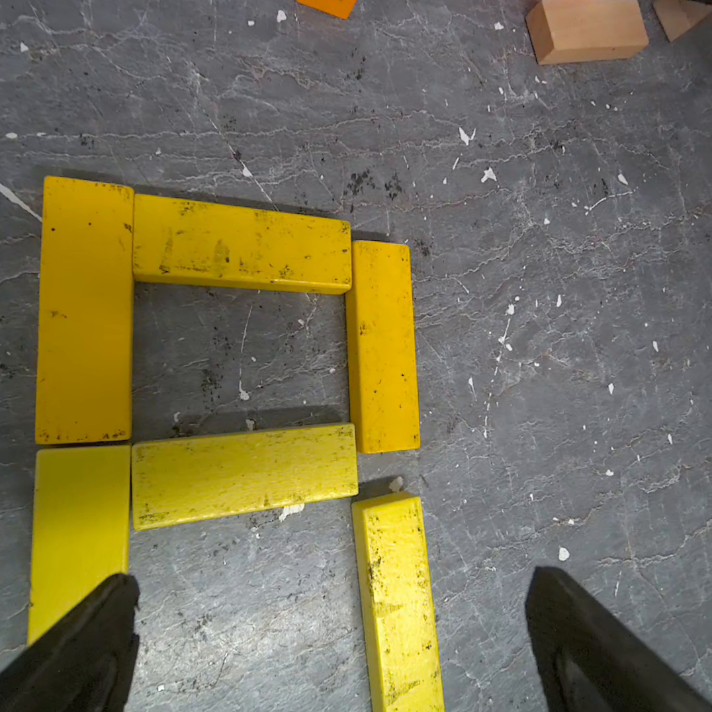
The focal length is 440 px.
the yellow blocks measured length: 89 mm.
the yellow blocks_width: 32 mm.
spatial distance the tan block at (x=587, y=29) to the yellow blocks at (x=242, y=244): 259 mm.
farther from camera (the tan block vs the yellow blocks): The tan block.
